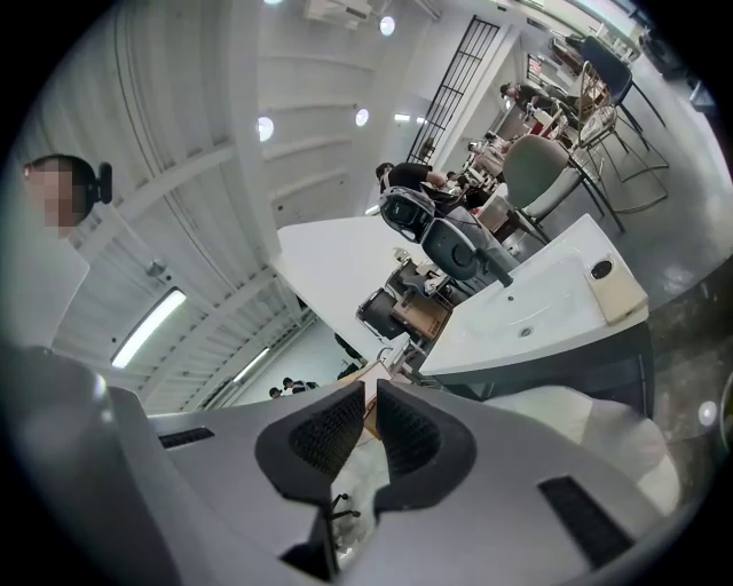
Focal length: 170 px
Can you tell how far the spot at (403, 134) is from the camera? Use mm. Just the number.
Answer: 4157
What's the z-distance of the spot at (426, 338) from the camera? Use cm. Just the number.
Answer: 217.0
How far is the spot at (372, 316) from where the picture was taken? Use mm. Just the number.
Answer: 2350
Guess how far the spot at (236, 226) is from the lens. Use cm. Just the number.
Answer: 169.4
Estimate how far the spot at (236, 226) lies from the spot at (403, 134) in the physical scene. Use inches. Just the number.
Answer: 211.7
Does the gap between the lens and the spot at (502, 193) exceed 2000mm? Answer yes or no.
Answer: no
